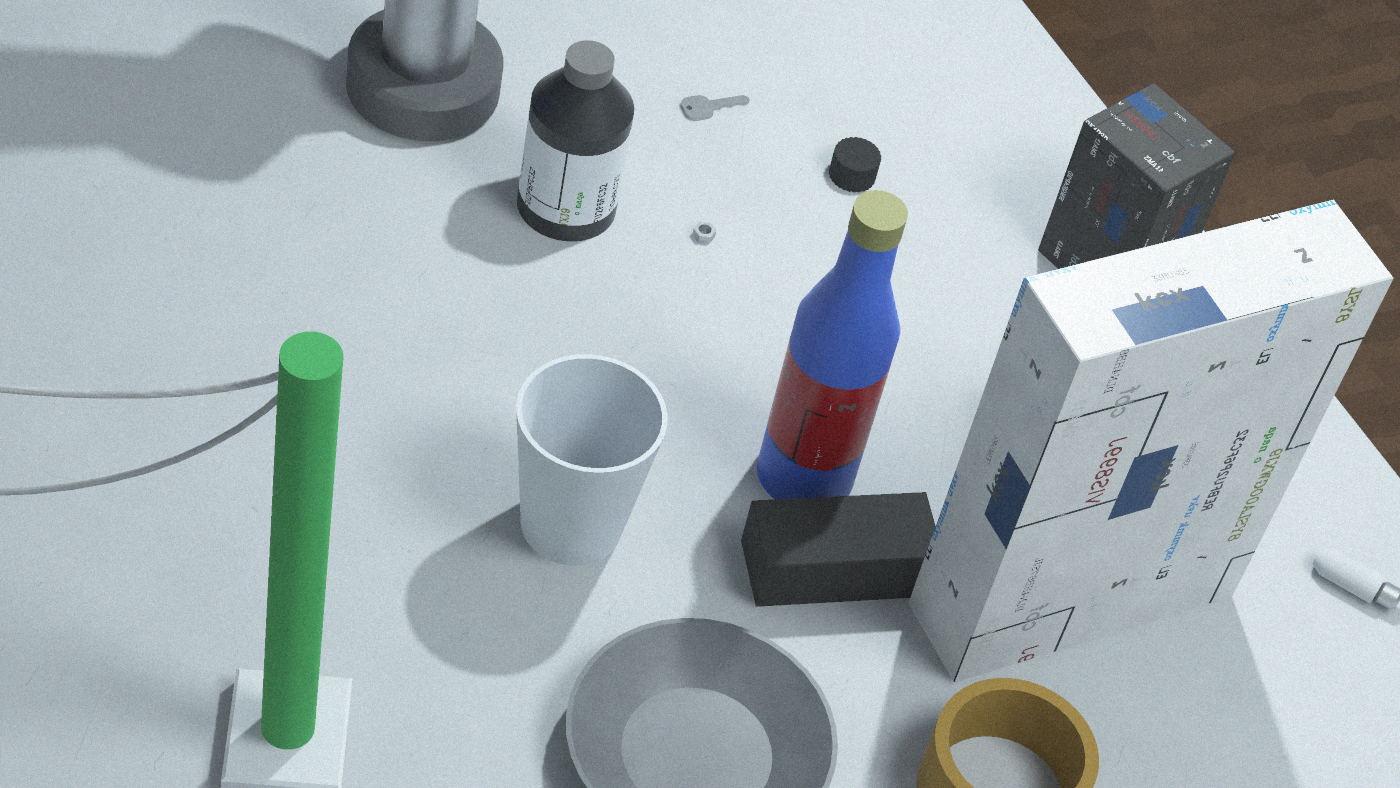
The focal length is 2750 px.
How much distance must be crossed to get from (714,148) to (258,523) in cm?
43.4

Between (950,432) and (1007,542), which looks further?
(950,432)

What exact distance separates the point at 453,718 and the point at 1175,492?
0.42 meters

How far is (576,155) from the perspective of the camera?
1.70 meters

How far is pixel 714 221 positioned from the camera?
1.79 meters

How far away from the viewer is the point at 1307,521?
5.579 feet

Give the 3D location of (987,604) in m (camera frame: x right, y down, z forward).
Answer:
(0.159, 0.116, 1.524)

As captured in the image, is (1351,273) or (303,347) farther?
(1351,273)

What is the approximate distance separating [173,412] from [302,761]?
0.26m

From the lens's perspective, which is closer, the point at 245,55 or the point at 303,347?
the point at 303,347

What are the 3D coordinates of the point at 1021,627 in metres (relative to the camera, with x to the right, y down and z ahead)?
(0.183, 0.133, 1.564)

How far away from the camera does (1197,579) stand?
1614mm

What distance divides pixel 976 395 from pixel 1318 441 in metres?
0.22

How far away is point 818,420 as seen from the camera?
1.58 m

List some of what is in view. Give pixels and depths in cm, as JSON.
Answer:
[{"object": "cap", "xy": [855, 164], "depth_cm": 181.3}, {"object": "box", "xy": [1135, 180], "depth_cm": 171.0}]

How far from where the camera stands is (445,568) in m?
1.58

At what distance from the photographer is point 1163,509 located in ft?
5.01

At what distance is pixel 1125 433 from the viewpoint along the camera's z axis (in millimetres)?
1441
